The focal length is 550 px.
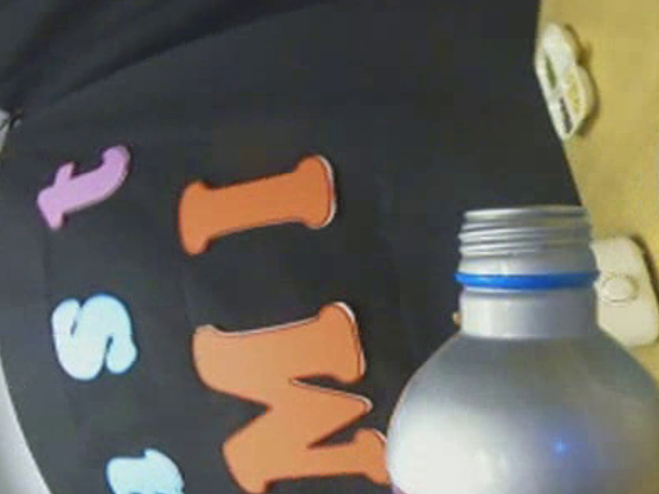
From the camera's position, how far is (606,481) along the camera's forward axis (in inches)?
3.05

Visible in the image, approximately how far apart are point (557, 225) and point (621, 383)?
3.7 cm

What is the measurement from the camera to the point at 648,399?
8.8 centimetres

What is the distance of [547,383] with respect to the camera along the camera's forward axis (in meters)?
0.089

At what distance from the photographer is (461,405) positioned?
9.4 cm

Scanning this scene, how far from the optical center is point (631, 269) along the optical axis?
376 millimetres

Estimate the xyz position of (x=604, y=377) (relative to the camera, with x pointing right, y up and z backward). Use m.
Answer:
(0.050, -0.027, -0.089)

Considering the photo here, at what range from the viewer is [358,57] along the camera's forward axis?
72.9cm

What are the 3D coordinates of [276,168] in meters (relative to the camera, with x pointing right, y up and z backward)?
(-0.078, 0.125, -0.767)

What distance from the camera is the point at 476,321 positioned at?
104 millimetres

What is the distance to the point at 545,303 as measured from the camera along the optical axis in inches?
3.77

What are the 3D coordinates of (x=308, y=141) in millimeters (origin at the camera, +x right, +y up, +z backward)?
(-36, 165, -754)

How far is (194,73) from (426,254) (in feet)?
1.582

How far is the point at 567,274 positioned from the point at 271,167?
70.0 centimetres

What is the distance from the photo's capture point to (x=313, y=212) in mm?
754
